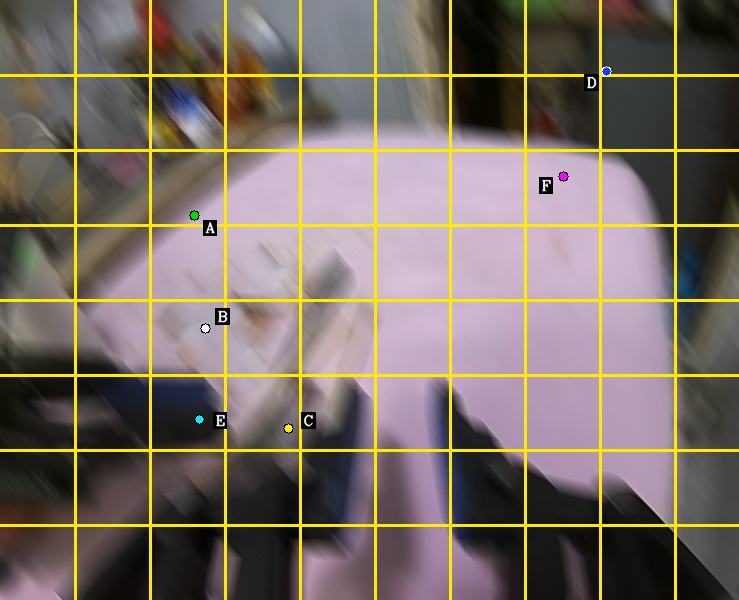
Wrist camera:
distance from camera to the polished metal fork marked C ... 6.5 in
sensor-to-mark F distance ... 11.2 in
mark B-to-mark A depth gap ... 6.3 in
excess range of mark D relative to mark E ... 21.7 in
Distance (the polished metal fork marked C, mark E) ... 1.7 in
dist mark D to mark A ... 38.7 in
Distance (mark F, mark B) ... 12.1 in
